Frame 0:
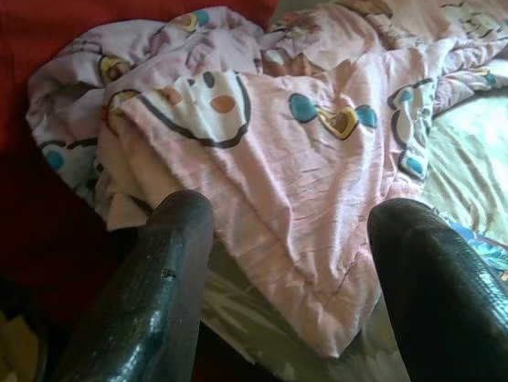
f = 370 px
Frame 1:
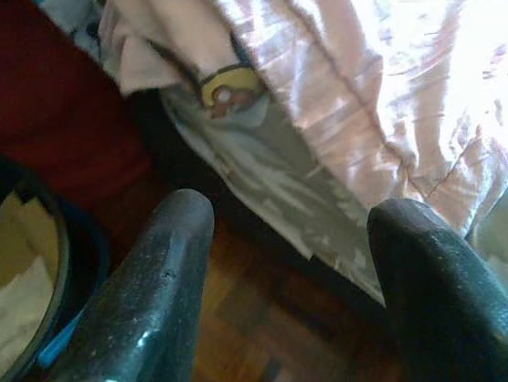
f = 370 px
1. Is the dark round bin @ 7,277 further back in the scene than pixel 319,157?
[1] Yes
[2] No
1
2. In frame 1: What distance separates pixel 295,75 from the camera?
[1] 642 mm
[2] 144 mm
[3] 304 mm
3
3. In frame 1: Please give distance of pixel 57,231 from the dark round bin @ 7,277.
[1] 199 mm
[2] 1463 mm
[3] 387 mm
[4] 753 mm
1
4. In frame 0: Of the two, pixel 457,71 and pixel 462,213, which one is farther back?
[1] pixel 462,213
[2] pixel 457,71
2
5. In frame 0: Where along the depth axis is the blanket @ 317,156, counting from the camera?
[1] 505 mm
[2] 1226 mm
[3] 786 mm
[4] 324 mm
1
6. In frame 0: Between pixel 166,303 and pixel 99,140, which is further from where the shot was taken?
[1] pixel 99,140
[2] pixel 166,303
1
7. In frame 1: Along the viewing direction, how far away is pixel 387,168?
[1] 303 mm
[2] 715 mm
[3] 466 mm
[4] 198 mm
1
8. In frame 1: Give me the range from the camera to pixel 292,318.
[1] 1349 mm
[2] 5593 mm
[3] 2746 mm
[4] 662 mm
4
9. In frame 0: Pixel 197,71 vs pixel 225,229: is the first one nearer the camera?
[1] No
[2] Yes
1
